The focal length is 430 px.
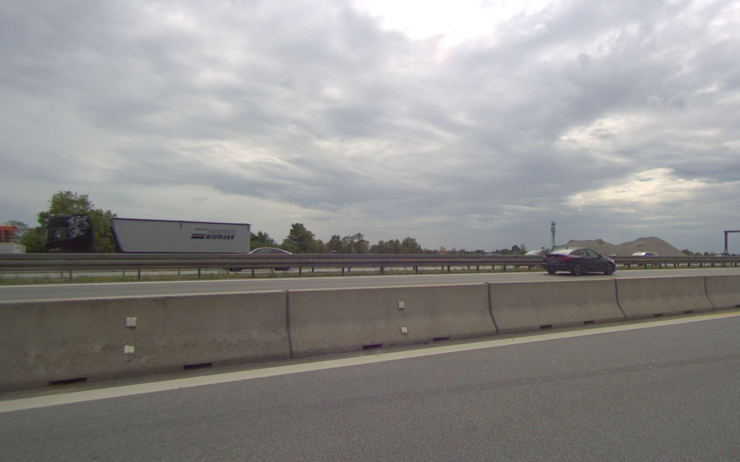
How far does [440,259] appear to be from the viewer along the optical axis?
2172 centimetres

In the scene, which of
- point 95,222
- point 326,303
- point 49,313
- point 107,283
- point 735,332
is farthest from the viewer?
point 95,222

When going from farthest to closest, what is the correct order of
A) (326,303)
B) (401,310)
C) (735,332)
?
1. (735,332)
2. (401,310)
3. (326,303)

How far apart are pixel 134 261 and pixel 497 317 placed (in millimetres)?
13512

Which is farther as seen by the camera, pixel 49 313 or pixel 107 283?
pixel 107 283

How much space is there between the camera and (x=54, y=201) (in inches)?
2348

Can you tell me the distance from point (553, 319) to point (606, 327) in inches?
35.6

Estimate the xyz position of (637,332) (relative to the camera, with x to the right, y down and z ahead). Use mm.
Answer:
(4561, 1667, 7047)

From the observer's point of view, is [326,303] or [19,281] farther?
[19,281]

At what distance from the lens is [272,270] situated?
18326 millimetres

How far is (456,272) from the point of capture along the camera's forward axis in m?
20.0

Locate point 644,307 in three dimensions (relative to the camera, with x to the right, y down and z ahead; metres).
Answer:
(6.00, 1.60, 9.03)

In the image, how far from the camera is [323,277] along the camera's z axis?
16.4m

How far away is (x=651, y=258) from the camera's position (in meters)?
30.6

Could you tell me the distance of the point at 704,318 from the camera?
28.1 ft

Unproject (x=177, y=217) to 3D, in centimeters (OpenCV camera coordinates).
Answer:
(-1441, -93, 3311)

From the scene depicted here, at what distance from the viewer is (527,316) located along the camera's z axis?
294 inches

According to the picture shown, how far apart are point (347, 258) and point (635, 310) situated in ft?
41.0

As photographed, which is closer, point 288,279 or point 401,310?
point 401,310

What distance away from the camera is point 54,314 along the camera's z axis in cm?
461

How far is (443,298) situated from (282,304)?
2.62 meters

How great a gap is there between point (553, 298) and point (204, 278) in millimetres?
12098

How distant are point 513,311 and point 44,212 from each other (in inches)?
2801
